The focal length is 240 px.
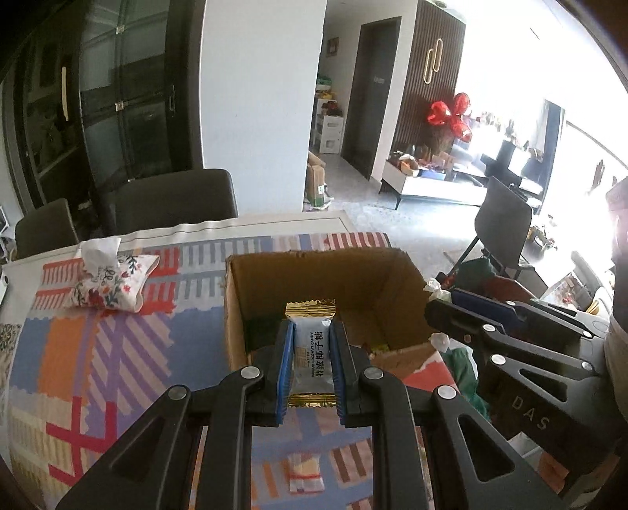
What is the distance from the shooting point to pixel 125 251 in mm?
457

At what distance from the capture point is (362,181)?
2666mm

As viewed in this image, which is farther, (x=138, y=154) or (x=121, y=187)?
(x=138, y=154)

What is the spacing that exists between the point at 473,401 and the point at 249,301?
21.95 inches

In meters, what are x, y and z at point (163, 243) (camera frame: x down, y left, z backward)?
(-0.056, 0.350, -0.496)

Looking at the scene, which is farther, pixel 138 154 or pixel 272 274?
pixel 138 154

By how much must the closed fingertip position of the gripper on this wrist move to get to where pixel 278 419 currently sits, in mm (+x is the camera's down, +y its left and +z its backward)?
(14, 10, 64)

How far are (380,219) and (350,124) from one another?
5.885 ft

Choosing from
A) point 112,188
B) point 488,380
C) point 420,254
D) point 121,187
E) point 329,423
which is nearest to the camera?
point 488,380

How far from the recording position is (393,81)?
5.989ft

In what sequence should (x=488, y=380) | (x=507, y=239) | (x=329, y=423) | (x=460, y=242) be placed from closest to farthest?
(x=488, y=380), (x=329, y=423), (x=507, y=239), (x=460, y=242)

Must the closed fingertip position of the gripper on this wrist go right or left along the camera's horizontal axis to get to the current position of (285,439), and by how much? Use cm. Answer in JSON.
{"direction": "left", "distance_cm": 3.3}

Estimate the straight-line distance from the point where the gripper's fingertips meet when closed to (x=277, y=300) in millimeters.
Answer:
216

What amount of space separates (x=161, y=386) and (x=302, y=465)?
0.748ft

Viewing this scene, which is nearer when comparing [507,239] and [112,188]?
[507,239]

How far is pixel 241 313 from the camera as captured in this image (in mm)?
345

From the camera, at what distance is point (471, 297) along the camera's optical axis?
0.428 ft

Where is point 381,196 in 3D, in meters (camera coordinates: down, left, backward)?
(-0.753, -0.749, -2.430)

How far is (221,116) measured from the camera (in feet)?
3.237

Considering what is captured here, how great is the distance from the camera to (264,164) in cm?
125.4

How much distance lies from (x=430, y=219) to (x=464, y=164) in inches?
43.06

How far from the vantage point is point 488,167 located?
102.57 inches

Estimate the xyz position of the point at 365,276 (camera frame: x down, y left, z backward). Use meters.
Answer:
(0.014, -0.078, -0.342)

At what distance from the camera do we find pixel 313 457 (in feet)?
0.774

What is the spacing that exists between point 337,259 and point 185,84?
126.1cm

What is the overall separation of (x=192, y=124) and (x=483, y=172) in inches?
140.34

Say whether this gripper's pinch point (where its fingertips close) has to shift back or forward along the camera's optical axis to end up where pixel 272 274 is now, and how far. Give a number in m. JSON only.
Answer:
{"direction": "forward", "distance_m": 0.173}
